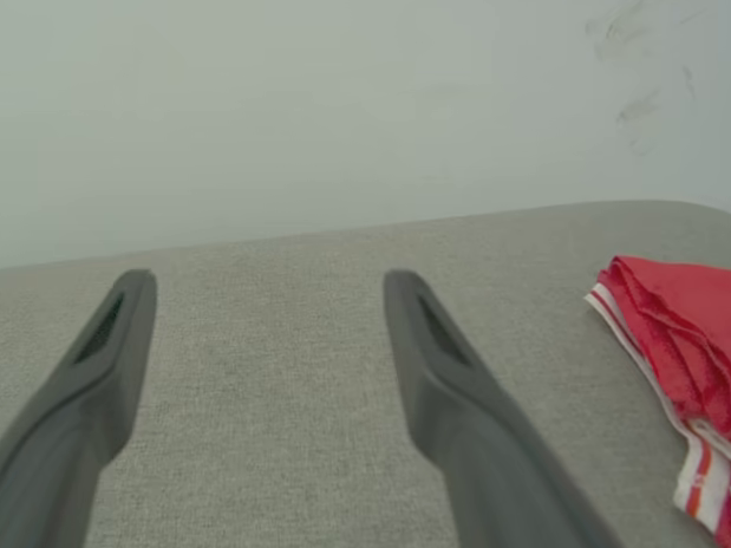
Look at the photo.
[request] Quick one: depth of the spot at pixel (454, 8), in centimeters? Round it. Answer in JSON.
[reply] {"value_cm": 60}
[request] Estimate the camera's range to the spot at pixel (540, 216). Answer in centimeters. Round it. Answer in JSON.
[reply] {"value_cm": 50}
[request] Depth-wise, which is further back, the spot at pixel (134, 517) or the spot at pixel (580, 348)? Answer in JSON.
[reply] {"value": "spot at pixel (580, 348)"}
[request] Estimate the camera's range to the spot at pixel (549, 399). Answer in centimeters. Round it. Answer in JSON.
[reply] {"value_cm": 30}
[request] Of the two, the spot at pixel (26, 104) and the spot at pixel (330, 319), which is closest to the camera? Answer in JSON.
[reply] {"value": "spot at pixel (330, 319)"}
